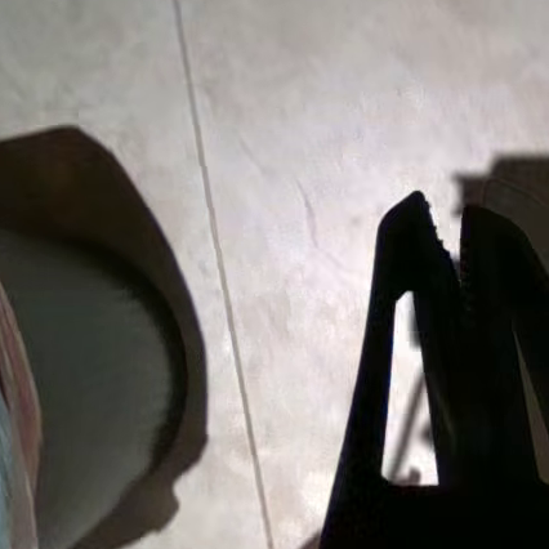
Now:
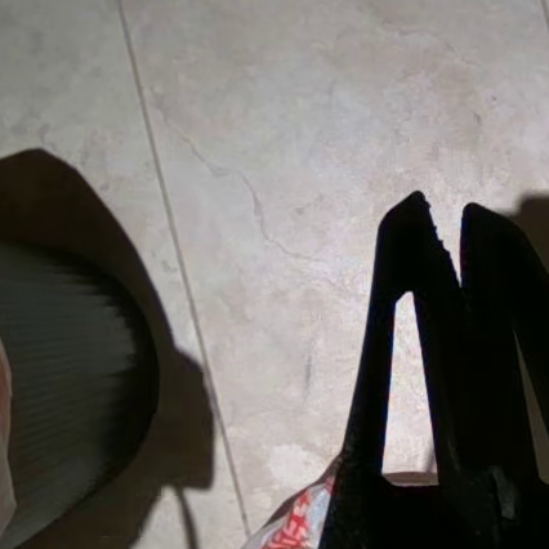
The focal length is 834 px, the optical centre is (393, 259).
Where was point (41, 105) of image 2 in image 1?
[77, 80]
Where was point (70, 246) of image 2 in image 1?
[99, 238]
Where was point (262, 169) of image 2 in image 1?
[317, 171]
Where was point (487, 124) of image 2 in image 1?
out of view
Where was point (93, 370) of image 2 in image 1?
[124, 388]
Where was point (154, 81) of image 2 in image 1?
[203, 64]
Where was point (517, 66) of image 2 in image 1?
out of view
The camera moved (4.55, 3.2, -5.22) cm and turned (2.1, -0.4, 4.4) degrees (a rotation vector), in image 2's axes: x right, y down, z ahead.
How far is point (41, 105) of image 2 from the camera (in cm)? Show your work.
Match in image 1: (77, 80)
Lens distortion: small
Without the rotation = (77, 80) rotated by (-2.1, 0.4, -4.4) degrees = (74, 136)
Parallax in x = 74 - 41 = 33 px
Pixels from centre = 74 - 393 = -319 px
Depth = (focal length * move right - pixels from centre * move ahead) / parallax = (834 * 4.55 - (-319) * (-5.22)) / 33 = (3794.7 - 1665.18) / 33 = 2129.52 / 33 = 64.5 cm
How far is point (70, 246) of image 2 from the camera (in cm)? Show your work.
Match in image 1: (99, 238)
Lens distortion: small
Without the rotation = (99, 238) rotated by (-2.1, 0.4, -4.4) degrees = (106, 291)
Parallax in y = 291 - 246 = 45 px
Pixels from centre = 291 - 259 = 32 px
Depth = (focal length * move down - pixels from centre * move ahead) / parallax = (834 * 3.2 - 32 * (-5.22)) / 45 = (2668.8 - (-167.04)) / 45 = 2835.84 / 45 = 63.0 cm
